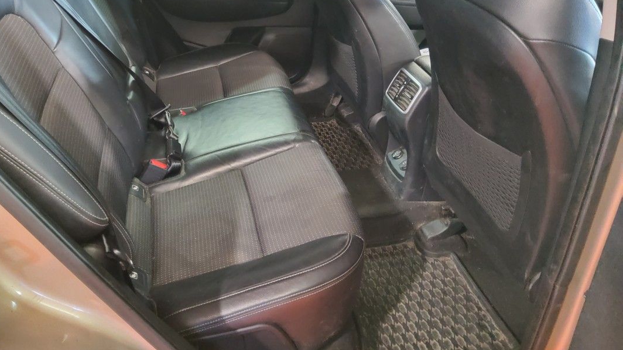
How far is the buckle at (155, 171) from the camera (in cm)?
120.6
